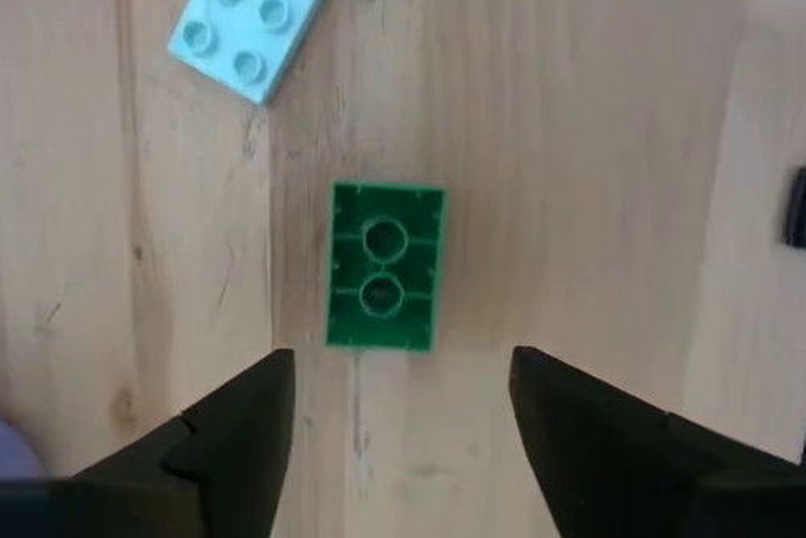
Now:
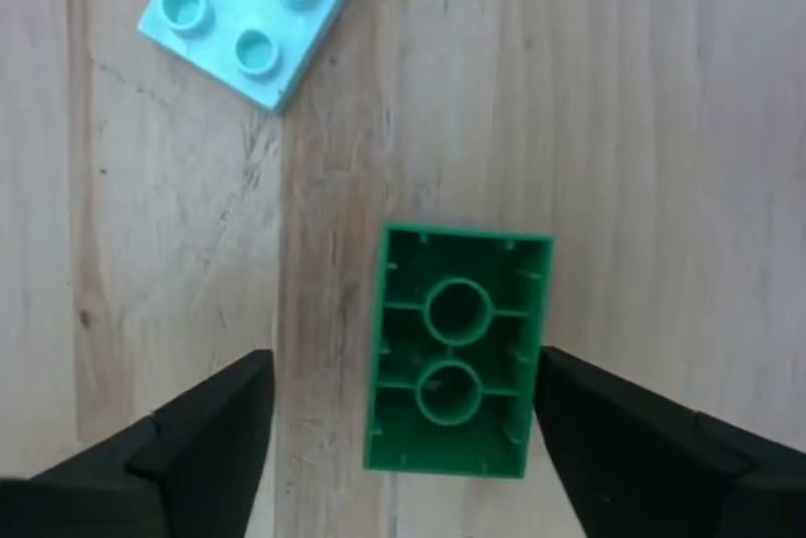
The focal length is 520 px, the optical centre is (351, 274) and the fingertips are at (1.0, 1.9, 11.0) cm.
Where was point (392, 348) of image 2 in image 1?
[341, 265]
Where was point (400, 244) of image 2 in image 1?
[343, 195]
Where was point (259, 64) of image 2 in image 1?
[249, 73]
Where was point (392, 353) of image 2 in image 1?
[341, 268]
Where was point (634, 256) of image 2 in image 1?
[525, 196]
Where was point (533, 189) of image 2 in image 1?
[451, 152]
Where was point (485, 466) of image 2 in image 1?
[407, 342]
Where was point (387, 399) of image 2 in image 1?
[340, 301]
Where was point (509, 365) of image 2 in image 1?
[422, 277]
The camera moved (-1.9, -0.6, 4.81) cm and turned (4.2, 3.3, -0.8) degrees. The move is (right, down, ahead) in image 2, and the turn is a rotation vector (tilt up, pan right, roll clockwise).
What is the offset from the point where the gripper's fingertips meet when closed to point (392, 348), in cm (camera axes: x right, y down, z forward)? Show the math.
Match in image 1: (341, 265)
Lens distortion: small
With the camera's turn undone = (341, 265) rotated by (-4.2, -3.3, 0.8) degrees = (311, 303)
Disparity in x = 311 - 392 = -81 px
Pixels from centre = 311 - 351 = -40 px
Depth = (focal length × move right - pixels from centre × move ahead) / disparity = (520 × (-1.9) - (-40) × 4.81) / (-81) = (-988 - (-192.4)) / (-81) = -795.6 / (-81) = 9.8 cm
Right of the camera = (x - centre x) × depth / focal length = (392 - 351) × 9.8 / 520 = 0.8 cm
Down from the camera = (y - centre y) × depth / focal length = (348 - 274) × 9.8 / 520 = 1.4 cm
From the fingertips = (right, down, depth) - fingertips = (0.8, 1.4, 9.8) - (1.0, 1.9, 11.0) = (-0.2, -0.5, -1.2) cm
If I closed now, would that point be between the fingertips? yes
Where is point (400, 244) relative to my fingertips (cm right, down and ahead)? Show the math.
Match in image 1: (343, 195)
Lens distortion: small
With the camera's turn undone = (343, 195) rotated by (-4.2, -3.3, 0.8) degrees = (314, 233)
Disparity in x = 314 - 400 = -86 px
Pixels from centre = 314 - 351 = -37 px
Depth = (focal length × move right - pixels from centre × move ahead) / disparity = (520 × (-1.9) - (-37) × 4.81) / (-86) = (-988 - (-177.97)) / (-86) = -810.03 / (-86) = 9.4 cm
Right of the camera = (x - centre x) × depth / focal length = (400 - 351) × 9.4 / 520 = 0.9 cm
Down from the camera = (y - centre y) × depth / focal length = (244 - 274) × 9.4 / 520 = -0.5 cm
From the fingertips = (right, down, depth) - fingertips = (0.9, -0.5, 9.4) - (1.0, 1.9, 11.0) = (-0.1, -2.4, -1.6) cm
If I closed now, would that point be between the fingertips? no
